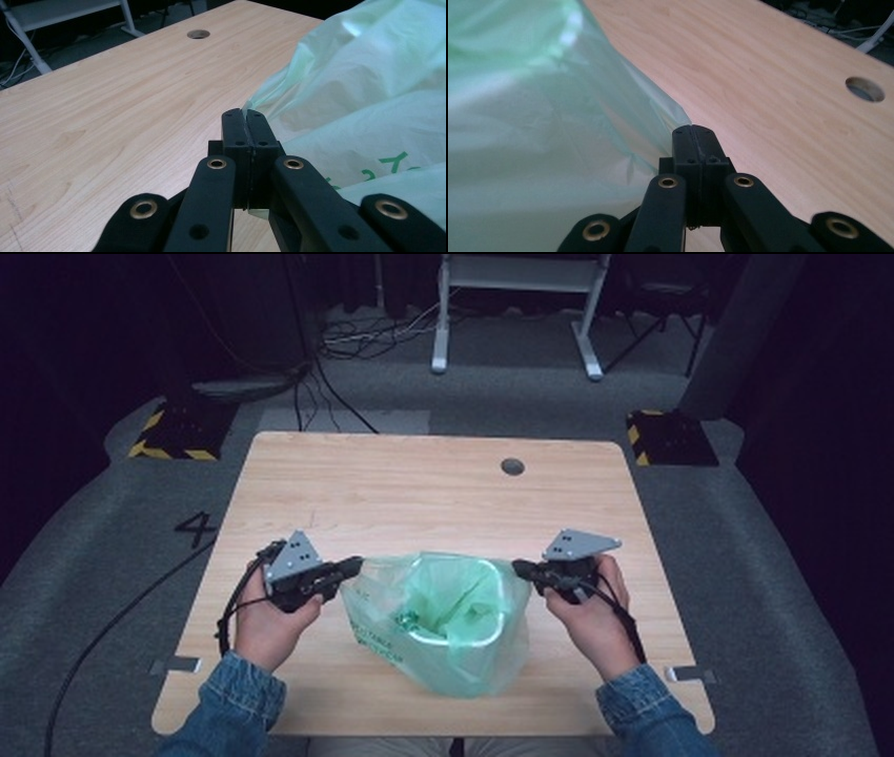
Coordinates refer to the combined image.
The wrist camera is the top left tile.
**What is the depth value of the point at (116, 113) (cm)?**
31 cm

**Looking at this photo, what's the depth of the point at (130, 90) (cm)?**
35 cm

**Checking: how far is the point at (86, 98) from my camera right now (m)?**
0.33 m

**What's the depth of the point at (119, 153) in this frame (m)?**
0.26 m

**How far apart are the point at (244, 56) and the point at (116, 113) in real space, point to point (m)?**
0.24 m

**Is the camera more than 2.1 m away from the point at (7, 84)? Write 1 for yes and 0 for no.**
0

